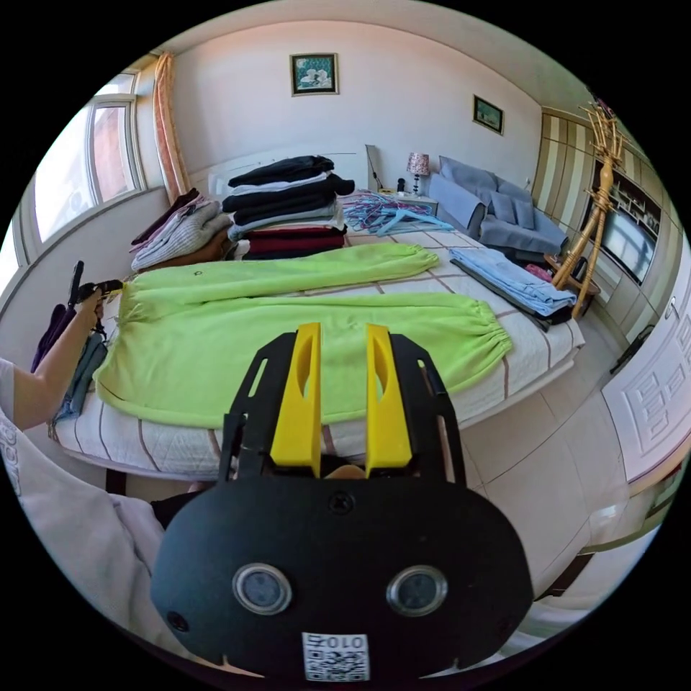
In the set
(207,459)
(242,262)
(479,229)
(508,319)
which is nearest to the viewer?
(207,459)

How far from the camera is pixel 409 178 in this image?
154.5 cm

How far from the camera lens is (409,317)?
345mm

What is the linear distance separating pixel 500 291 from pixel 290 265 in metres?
0.52

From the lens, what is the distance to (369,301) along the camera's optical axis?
371 mm

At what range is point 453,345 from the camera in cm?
30.4

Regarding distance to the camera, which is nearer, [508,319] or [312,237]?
[508,319]

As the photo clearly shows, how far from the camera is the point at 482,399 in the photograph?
0.29 m

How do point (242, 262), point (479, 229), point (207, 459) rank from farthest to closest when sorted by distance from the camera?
point (479, 229) > point (242, 262) > point (207, 459)

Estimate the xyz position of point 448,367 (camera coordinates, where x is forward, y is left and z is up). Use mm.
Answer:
(284, -156, -24)

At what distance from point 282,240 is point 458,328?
48.3 centimetres

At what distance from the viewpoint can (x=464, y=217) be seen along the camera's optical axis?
4.144ft

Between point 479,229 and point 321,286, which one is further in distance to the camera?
point 479,229

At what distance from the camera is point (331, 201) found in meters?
0.42

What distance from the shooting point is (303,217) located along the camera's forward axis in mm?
425

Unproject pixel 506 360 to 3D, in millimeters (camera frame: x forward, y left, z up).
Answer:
(295, -288, -17)

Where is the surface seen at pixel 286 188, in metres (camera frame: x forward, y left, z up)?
(0.370, 0.142, 0.384)

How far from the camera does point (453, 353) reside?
0.977 feet

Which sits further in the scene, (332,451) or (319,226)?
(319,226)

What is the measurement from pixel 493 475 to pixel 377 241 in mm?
981

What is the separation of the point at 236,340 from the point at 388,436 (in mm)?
328

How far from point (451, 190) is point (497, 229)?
0.52 metres

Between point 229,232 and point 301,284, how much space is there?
28.7cm
